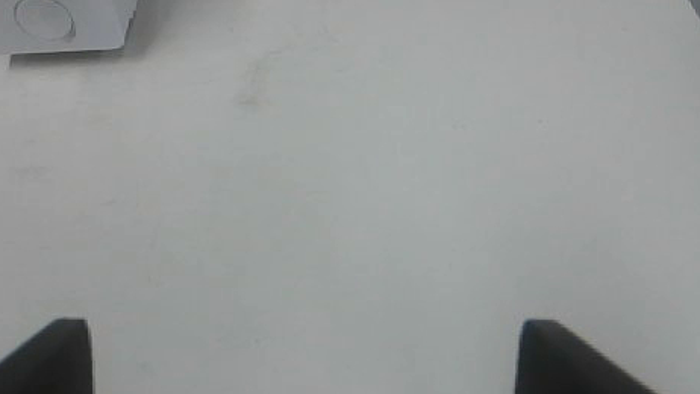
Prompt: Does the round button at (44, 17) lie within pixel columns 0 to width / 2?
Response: Yes

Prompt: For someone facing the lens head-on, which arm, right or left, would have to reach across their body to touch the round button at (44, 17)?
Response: Left

